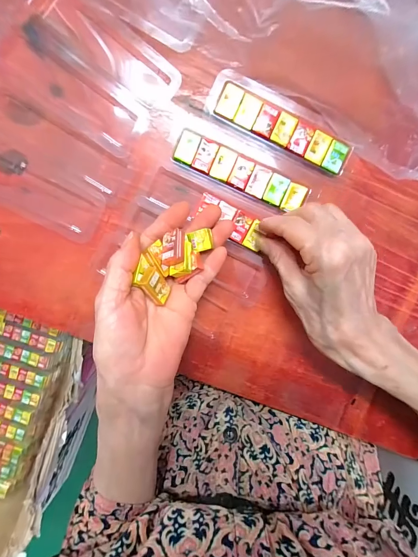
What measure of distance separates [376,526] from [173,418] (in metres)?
0.21

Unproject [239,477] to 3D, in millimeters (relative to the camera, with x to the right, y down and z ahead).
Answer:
(30, 195, 284)

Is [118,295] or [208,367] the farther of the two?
[208,367]

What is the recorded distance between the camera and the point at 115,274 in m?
0.20

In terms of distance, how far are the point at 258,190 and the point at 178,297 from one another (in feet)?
0.38

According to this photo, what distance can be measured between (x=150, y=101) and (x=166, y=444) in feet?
1.14

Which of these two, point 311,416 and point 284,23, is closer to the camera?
point 284,23

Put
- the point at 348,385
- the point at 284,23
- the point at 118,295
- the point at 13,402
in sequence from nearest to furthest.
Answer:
the point at 118,295 → the point at 284,23 → the point at 348,385 → the point at 13,402

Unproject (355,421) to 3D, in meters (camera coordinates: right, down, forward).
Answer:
(0.147, 0.143, 0.291)

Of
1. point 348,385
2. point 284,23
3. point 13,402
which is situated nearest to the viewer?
point 284,23

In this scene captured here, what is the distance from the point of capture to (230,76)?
244 mm

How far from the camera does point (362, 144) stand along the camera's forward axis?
253mm

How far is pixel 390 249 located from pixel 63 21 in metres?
0.35

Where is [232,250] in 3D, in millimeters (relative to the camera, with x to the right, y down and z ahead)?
(21, -25, 262)

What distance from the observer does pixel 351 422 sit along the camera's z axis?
290 mm

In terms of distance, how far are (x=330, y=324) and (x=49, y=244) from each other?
24.7cm

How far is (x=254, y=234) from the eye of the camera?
25.8cm

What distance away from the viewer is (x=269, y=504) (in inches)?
10.75

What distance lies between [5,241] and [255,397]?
0.28m

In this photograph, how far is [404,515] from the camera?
52.7 centimetres

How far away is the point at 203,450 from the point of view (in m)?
0.30

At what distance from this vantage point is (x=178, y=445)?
0.32 meters

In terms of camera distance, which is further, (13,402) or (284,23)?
(13,402)
